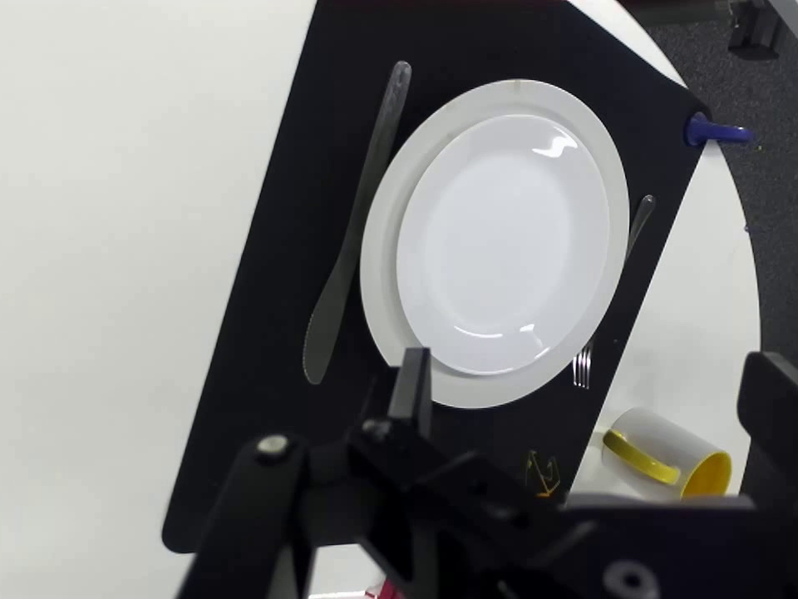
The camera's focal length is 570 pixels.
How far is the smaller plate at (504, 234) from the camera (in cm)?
40.2
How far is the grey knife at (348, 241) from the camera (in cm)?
36.6
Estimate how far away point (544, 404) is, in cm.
51.8
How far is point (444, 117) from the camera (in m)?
0.353
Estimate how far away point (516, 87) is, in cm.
37.7
